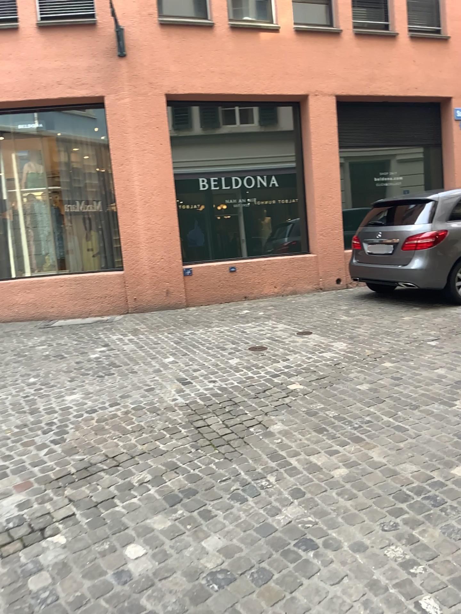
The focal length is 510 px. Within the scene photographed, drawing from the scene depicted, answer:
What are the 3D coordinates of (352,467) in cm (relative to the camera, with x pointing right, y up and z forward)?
(68, -93, 283)

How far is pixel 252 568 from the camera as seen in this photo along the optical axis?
2104 mm

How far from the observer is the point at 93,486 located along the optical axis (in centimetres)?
280

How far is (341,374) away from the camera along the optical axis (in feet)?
14.2

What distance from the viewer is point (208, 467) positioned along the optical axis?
2.94m

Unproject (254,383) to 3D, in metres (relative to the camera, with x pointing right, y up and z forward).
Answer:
(0.21, -0.70, 4.29)

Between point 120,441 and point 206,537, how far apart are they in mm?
1189

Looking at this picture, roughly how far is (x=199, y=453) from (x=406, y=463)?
3.93 ft

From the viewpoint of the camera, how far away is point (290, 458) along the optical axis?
3000 millimetres

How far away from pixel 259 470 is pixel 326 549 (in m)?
0.74

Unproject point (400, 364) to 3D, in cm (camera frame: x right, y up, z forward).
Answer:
(147, -55, 439)

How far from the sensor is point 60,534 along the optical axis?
2.40 meters

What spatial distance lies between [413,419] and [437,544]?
4.00 ft

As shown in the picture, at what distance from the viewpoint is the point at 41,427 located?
11.8ft

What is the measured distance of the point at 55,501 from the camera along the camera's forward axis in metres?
2.68

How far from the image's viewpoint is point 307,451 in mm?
3070
